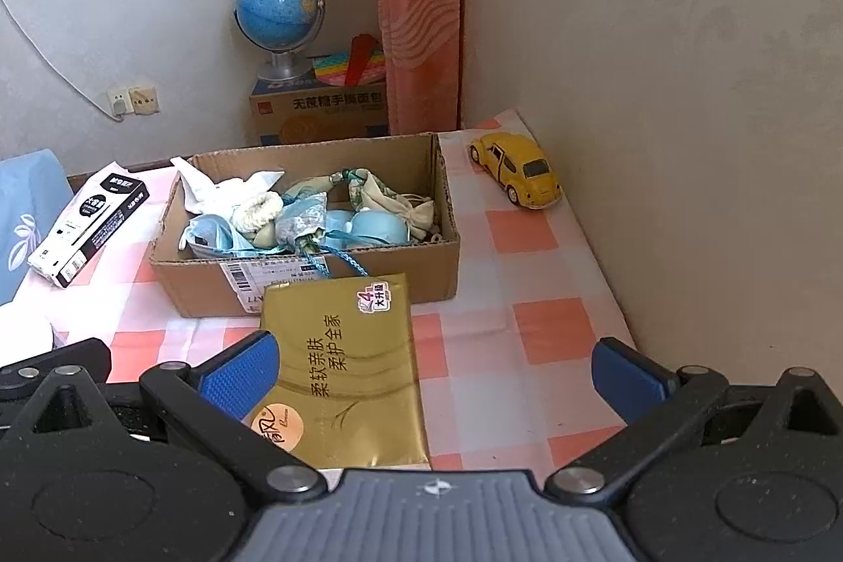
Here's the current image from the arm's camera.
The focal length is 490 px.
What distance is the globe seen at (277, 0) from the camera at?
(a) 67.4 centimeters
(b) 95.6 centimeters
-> b
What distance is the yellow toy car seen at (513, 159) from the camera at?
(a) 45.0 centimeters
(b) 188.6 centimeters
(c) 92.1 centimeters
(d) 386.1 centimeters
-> a
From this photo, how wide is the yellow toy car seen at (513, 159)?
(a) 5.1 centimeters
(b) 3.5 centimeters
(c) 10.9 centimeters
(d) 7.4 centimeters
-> a
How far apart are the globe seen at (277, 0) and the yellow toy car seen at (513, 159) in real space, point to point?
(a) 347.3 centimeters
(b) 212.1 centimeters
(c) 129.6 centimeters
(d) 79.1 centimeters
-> d
